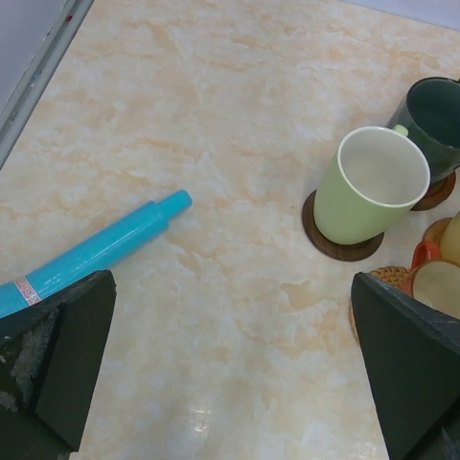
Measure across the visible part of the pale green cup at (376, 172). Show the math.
Real span: about 11.3 cm
Edges: (316, 224), (413, 142)
Span in the image = sqrt((413 - 316)^2 + (224 - 142)^2) = 127 px
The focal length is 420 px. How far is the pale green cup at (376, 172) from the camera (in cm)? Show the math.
Distance = focal length * real span / span in the image = 420 * 11.3 / 127 = 37.4 cm
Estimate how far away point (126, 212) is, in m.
0.418
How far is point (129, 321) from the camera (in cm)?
37.3
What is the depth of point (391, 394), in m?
0.112
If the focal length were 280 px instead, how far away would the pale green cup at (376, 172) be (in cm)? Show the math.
Distance = focal length * real span / span in the image = 280 * 11.3 / 127 = 24.9 cm
